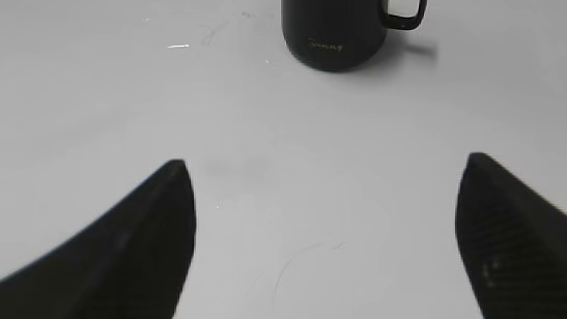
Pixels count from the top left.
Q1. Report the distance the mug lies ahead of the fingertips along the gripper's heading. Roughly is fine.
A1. about 10in

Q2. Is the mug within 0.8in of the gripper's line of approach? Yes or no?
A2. no

